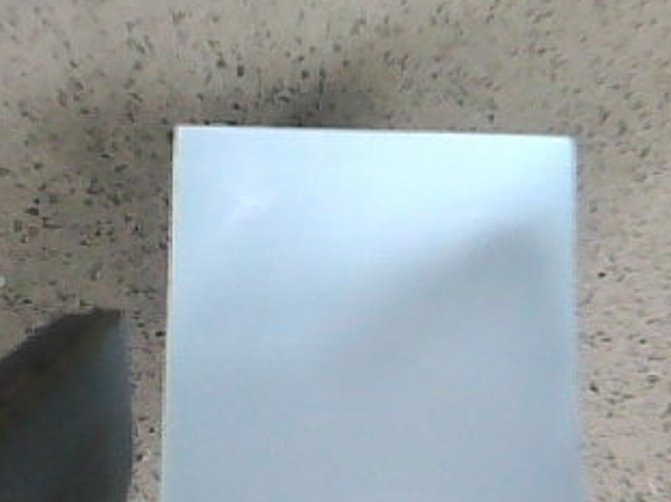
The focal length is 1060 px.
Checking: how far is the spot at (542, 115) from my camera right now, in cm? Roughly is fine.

About 29 centimeters from the camera.

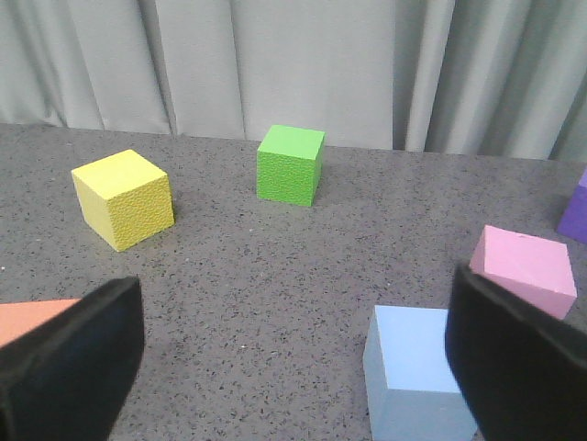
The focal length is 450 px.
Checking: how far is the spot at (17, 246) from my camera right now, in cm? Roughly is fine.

About 41 centimeters from the camera.

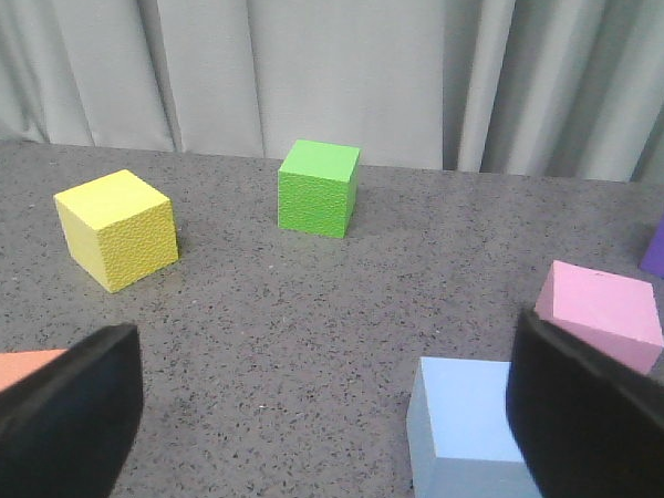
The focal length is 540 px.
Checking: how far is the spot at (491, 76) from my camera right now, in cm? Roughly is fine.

About 54 centimeters from the camera.

